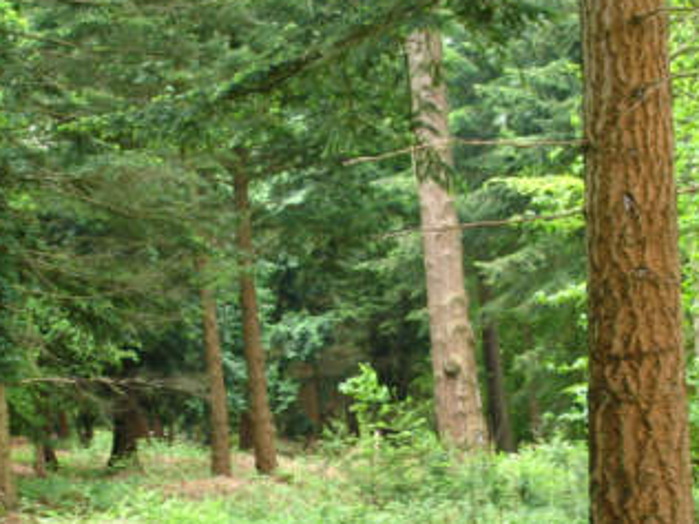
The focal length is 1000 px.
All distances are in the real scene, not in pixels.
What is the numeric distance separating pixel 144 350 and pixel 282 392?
8294 millimetres

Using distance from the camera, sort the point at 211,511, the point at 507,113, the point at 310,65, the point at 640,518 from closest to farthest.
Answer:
the point at 640,518 < the point at 310,65 < the point at 211,511 < the point at 507,113

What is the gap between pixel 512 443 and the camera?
3182cm

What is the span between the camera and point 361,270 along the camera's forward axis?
92.8 feet

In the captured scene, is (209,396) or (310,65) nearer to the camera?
(310,65)

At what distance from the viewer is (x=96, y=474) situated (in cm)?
2016

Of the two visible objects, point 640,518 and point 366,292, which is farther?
point 366,292

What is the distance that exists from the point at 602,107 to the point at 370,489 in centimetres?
882

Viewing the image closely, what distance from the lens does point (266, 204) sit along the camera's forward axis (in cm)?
2315

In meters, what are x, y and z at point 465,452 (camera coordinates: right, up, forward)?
(1.62, -2.70, 14.16)

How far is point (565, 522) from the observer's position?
37.3ft

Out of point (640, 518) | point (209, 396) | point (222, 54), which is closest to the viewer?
point (640, 518)

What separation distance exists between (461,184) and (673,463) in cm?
339

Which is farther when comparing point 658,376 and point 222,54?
point 222,54

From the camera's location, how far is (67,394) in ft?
59.9

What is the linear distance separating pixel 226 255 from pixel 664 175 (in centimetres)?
1262

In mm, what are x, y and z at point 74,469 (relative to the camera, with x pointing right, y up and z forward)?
(-6124, -4614, 21432)

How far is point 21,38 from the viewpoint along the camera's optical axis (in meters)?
14.3

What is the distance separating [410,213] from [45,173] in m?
12.2

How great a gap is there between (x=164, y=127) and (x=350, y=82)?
1.63m

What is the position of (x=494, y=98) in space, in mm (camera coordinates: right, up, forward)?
(3424, 3897, 25065)

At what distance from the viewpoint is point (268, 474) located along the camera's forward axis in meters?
19.0

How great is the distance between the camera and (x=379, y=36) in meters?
7.38
